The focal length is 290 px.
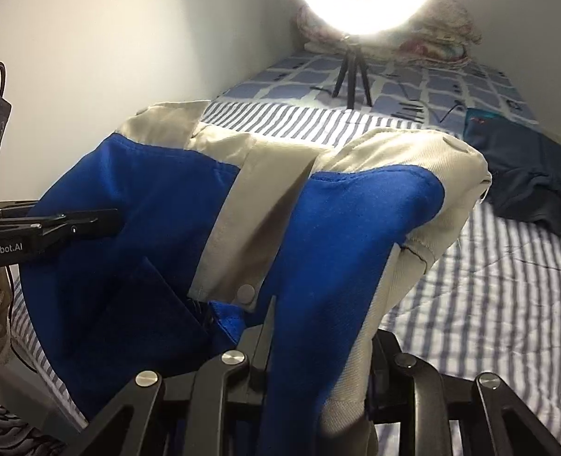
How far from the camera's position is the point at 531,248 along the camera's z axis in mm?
303

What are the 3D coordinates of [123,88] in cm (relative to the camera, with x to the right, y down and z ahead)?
(-40.7, -34.3, 58.6)

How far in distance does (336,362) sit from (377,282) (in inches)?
1.13

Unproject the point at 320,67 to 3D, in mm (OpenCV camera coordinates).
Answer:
(127, -563, 896)

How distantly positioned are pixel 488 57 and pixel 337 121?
1.331 metres

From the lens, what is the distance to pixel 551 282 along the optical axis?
0.257 meters

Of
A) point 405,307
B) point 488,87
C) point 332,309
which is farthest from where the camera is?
point 488,87

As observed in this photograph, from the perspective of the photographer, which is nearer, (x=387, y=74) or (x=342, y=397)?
(x=342, y=397)

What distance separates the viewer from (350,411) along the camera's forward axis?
6.8 centimetres

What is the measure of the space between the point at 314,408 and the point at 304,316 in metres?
0.031

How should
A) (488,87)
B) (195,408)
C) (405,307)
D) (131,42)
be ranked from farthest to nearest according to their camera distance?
(488,87) > (131,42) > (405,307) > (195,408)

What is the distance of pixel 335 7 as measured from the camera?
1.627 ft

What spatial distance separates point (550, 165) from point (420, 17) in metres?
0.853

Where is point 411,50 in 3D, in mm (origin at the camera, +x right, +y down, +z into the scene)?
(508, -718, 911)

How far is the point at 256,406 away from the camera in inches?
2.68

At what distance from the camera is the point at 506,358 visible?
8.56 inches

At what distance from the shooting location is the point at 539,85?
3.276ft

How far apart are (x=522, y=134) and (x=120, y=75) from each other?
905 millimetres

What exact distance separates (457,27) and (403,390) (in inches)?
48.81

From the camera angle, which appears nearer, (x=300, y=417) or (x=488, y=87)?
(x=300, y=417)

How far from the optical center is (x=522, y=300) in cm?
25.6

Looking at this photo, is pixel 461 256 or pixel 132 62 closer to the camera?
pixel 461 256

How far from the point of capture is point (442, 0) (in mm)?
735
